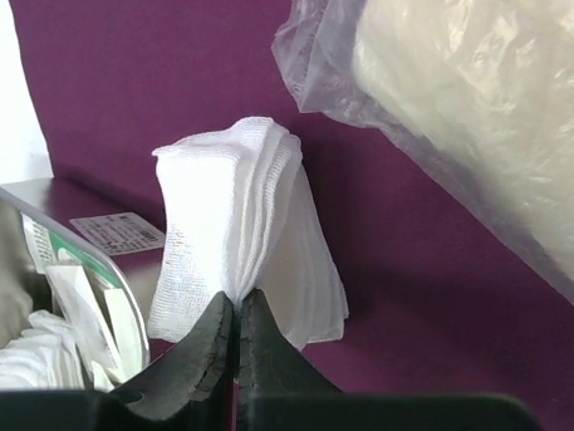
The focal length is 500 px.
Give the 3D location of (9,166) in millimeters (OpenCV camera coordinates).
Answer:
(-175, -31, 304)

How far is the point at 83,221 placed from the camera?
0.200m

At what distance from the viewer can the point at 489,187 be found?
0.112 meters

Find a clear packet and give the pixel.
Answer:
(508, 94)

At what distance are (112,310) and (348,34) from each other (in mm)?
157

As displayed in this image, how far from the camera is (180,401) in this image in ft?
0.223

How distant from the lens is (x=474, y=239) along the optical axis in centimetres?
13.4

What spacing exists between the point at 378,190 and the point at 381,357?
0.054 metres

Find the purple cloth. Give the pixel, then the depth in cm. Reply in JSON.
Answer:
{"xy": [168, 32], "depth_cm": 19.1}

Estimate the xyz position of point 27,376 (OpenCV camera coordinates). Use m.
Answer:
(-0.141, 0.087, 0.257)

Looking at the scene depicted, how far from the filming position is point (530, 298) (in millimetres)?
128

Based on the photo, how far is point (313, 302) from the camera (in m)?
0.153

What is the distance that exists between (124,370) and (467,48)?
7.92 inches

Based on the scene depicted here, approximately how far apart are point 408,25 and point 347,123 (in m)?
0.043

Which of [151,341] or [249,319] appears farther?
[151,341]

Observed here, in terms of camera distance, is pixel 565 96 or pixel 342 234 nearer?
pixel 565 96

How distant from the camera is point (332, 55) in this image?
5.32 inches

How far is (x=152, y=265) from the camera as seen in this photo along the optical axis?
17.5 centimetres

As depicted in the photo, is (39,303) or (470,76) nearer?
(470,76)
